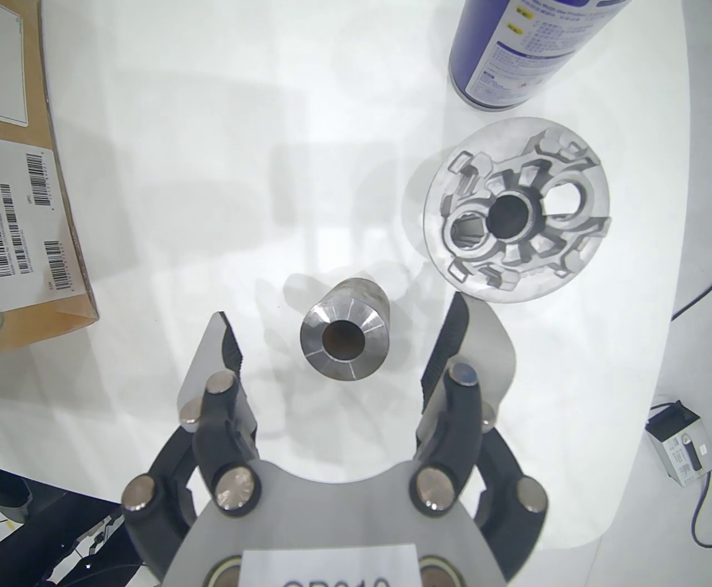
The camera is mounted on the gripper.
Question: What distance is the blue spray can at (518, 49) from the camera at (mm)? No need to be exact. Digits only.
Answer: 78

Question: How much larger is the depth of point (390, 294) than that of the steel cylinder at (344, 333) (mm)? No need to be exact. Digits only.
Answer: 39

Question: How far off is the grey cast disc at (513, 210) from whoever took this picture (mm)? No need to be exact. Digits only.
Answer: 89

Question: Tell me which of point (362, 244) and point (328, 398) is more distant from the lens.
Answer: point (328, 398)

